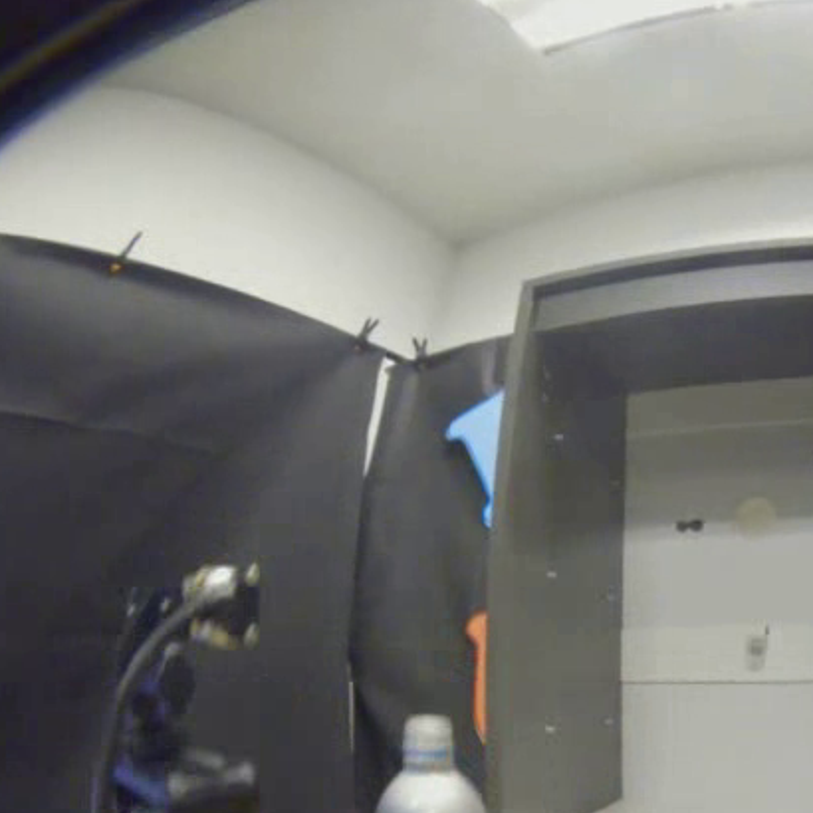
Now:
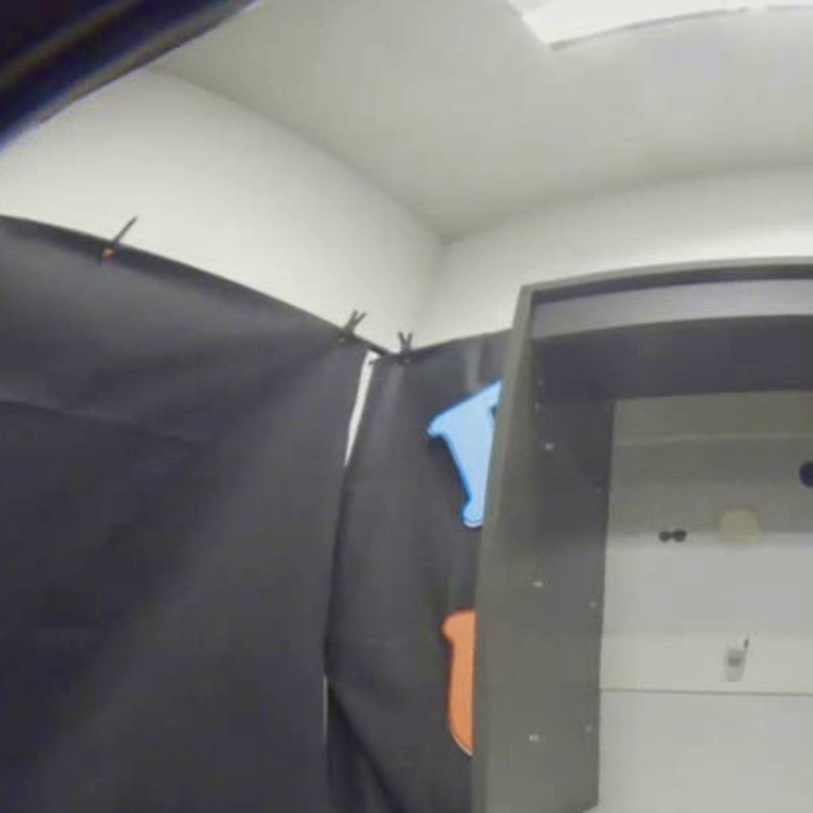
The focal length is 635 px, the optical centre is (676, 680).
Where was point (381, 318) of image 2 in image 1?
[395, 325]
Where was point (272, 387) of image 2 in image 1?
[288, 395]
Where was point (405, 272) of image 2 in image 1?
[417, 280]
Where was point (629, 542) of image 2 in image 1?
[646, 534]
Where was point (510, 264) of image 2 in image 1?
[519, 266]
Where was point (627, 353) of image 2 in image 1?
[634, 344]
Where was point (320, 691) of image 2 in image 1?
[345, 693]
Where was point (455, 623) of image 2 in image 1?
[477, 622]
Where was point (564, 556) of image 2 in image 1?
[577, 547]
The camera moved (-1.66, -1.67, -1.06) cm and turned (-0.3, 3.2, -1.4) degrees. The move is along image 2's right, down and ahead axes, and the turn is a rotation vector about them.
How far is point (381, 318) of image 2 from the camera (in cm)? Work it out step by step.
Match in image 1: (395, 325)
Lens distortion: too large to triangulate
Depth ≈ 130.0 cm
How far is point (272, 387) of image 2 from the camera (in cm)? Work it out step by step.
Match in image 1: (288, 395)
Lens distortion: too large to triangulate
Depth ≈ 92.2 cm
